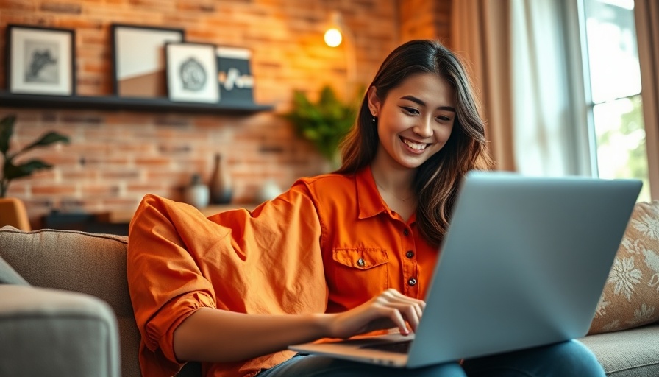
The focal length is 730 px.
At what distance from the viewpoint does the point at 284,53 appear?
181 inches

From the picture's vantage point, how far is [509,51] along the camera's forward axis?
4.04 metres

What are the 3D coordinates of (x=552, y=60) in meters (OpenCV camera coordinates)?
(1.22, -0.70, 4.00)

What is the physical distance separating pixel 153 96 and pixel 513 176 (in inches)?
139

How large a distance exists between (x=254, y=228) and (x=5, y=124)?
2.53m

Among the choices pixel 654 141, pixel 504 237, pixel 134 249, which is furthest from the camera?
pixel 654 141

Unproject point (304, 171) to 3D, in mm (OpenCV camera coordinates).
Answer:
(-157, -105, 4645)

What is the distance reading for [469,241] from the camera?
3.07 ft

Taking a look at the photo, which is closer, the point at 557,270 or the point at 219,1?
the point at 557,270

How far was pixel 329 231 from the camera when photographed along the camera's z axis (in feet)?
5.16

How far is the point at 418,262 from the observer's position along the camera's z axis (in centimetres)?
160

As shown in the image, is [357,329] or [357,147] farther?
[357,147]

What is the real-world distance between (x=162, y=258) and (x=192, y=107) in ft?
9.72

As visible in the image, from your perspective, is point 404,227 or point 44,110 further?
point 44,110

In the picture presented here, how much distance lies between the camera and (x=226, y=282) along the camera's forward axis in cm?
137

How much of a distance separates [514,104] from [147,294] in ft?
10.0

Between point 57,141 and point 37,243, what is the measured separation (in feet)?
7.54

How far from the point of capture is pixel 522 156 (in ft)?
13.0

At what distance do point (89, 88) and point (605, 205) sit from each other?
3.51 metres

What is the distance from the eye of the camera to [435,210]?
5.43ft

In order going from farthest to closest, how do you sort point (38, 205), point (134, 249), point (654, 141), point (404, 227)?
point (38, 205) → point (654, 141) → point (404, 227) → point (134, 249)

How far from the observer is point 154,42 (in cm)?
420

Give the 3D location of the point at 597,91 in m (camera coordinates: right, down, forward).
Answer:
(1.41, -0.51, 3.84)
